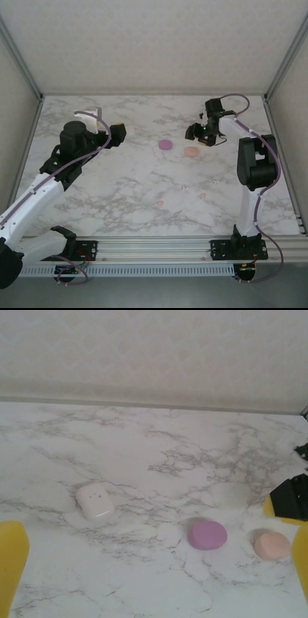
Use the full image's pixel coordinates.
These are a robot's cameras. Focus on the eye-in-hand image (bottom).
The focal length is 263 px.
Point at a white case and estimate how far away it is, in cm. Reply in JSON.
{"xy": [94, 502], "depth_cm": 38.0}
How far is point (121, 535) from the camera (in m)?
0.383
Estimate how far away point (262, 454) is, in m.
0.614
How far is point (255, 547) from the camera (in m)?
0.434
